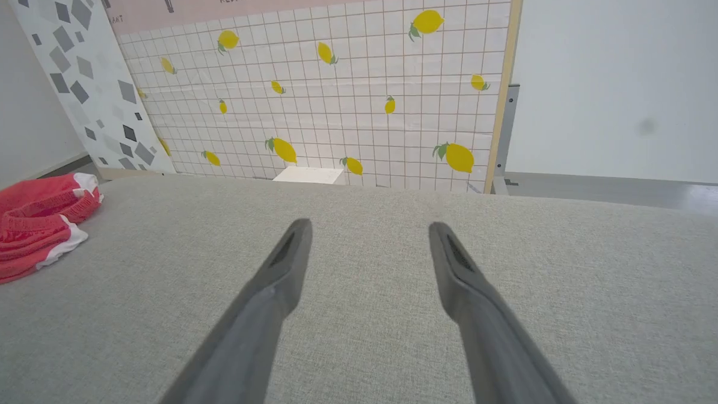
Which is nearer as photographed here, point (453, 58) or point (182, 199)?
point (182, 199)

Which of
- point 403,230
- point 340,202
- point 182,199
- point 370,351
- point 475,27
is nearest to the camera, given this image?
point 370,351

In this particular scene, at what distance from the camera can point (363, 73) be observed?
2.692 ft

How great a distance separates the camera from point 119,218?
0.425 metres

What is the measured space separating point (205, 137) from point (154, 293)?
3.188 ft

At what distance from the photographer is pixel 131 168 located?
4.447 ft

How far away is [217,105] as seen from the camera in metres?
1.022

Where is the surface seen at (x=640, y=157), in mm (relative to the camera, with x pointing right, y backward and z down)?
(856, -876, -136)

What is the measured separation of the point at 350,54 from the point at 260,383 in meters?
0.861

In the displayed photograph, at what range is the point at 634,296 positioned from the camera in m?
0.243

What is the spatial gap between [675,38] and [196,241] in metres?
1.161

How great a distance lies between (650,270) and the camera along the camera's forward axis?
26.6cm

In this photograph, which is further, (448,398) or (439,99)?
(439,99)

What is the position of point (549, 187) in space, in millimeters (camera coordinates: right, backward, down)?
(651, -1003, -50)

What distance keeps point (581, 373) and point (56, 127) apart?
7.687 feet

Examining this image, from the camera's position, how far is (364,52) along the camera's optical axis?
0.792 metres

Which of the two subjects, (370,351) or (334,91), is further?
(334,91)

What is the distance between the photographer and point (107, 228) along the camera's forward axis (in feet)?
1.325

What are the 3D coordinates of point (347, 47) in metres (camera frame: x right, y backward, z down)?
(-0.028, -0.797, -0.418)

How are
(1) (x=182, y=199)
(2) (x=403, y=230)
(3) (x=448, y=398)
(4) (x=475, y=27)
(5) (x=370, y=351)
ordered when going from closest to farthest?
(3) (x=448, y=398) < (5) (x=370, y=351) < (2) (x=403, y=230) < (1) (x=182, y=199) < (4) (x=475, y=27)

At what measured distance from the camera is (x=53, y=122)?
1555mm

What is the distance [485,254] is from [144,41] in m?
1.224

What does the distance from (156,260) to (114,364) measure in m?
0.123
